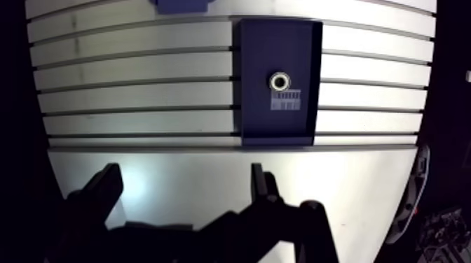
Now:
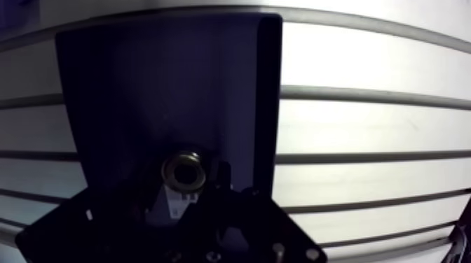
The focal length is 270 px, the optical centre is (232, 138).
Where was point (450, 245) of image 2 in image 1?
[417, 149]
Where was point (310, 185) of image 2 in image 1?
[334, 93]
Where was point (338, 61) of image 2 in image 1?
[343, 40]
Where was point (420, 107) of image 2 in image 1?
[380, 60]
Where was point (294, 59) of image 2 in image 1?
[327, 38]
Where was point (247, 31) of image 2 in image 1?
[312, 27]
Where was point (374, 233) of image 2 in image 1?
[368, 129]
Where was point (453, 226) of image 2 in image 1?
[416, 136]
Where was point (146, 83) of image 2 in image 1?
[273, 43]
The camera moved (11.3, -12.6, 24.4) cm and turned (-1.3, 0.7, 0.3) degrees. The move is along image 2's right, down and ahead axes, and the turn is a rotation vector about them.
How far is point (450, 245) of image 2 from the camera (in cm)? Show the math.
Same point in image 1: (417, 149)
Lens distortion: too large to triangulate
Estimated depth ~ 24.0 cm
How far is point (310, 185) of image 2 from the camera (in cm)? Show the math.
Same point in image 1: (334, 93)
Lens distortion: too large to triangulate
Estimated depth ~ 20.2 cm
